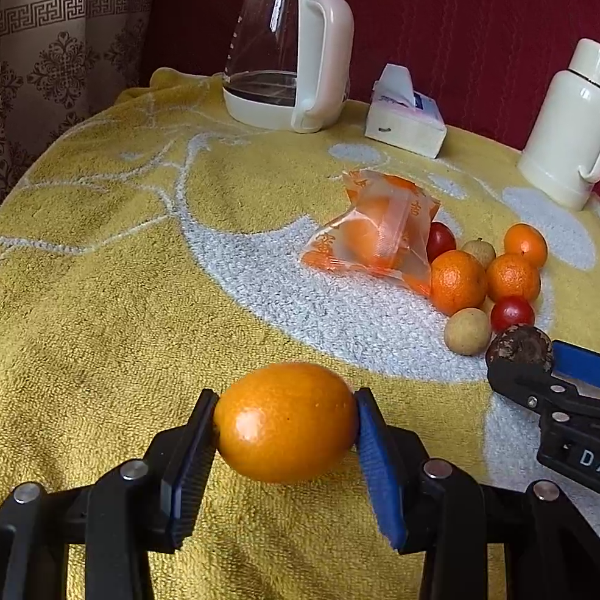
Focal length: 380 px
Between the large orange and the yellow towel, which is further from where the shot was taken?
Answer: yellow towel
Width of the large orange please. Answer in centimeters.
Answer: 4.0
